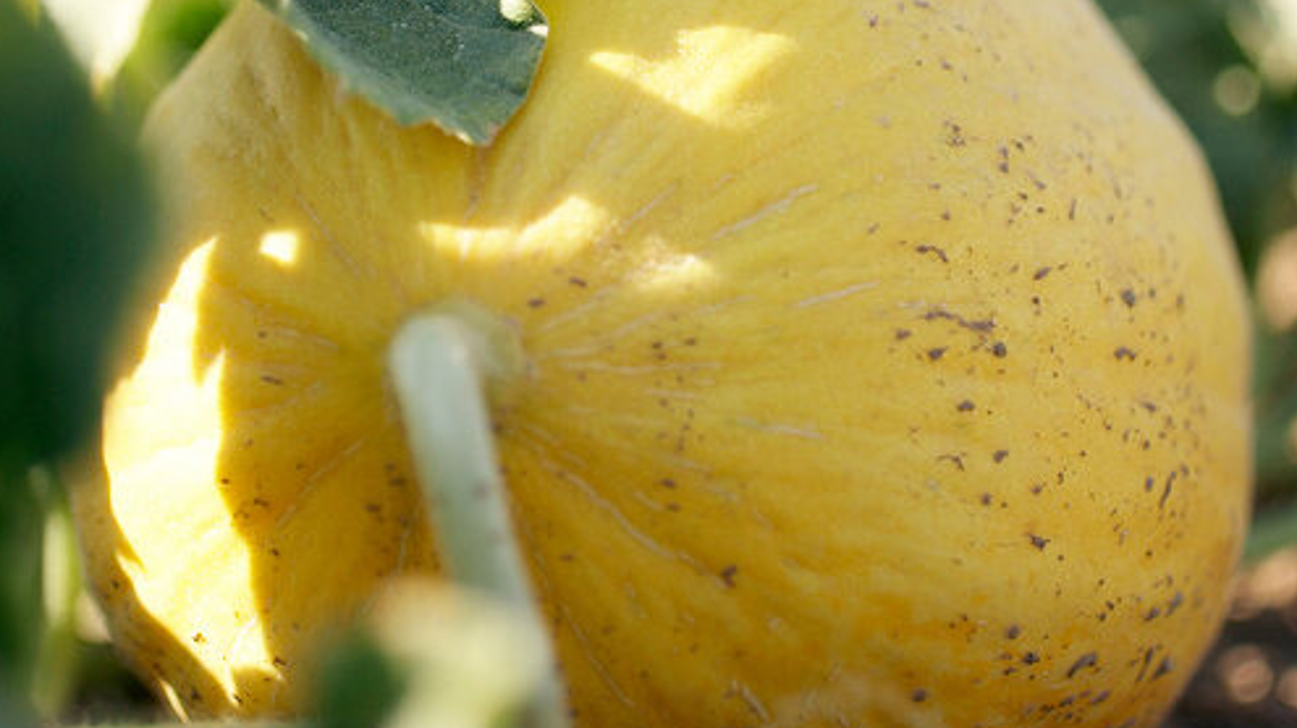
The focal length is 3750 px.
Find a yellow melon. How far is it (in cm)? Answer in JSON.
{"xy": [719, 333], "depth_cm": 58.2}
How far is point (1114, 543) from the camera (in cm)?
61.2
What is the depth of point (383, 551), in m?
0.592
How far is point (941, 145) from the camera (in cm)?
60.4
